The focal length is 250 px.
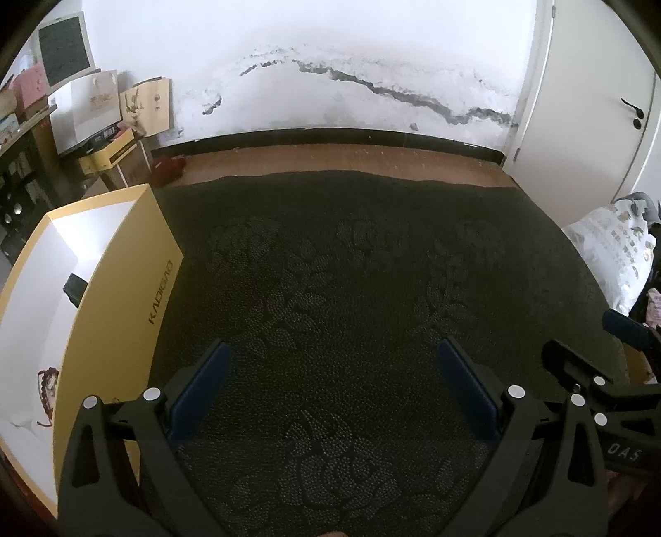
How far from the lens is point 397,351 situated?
0.215m

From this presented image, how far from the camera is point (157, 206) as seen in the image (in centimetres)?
20.5

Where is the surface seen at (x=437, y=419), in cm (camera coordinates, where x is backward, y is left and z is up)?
(-17.4, -9.0, -12.9)

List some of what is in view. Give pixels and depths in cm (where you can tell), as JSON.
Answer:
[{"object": "brown bead bracelet", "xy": [46, 386]}, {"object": "yellow open box", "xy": [120, 289], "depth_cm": 15.1}, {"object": "dark patterned cloth", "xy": [351, 269], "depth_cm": 27.2}]

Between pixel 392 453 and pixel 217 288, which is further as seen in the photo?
pixel 217 288

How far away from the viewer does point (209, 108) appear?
1.142 m

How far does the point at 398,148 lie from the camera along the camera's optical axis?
56.77 inches

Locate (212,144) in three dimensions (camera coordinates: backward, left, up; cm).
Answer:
(-132.9, 74.3, 77.5)

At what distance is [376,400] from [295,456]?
0.266 feet

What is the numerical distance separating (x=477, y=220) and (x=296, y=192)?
278 mm

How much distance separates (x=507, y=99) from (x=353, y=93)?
1.070m

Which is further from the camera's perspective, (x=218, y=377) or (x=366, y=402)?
(x=366, y=402)

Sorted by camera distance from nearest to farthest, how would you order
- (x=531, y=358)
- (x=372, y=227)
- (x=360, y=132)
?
(x=531, y=358) → (x=372, y=227) → (x=360, y=132)

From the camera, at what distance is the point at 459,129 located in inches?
52.41

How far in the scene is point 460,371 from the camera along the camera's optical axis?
0.082 meters

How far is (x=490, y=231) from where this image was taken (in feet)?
1.068

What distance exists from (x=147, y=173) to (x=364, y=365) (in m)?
1.558

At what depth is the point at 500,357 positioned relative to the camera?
206 mm
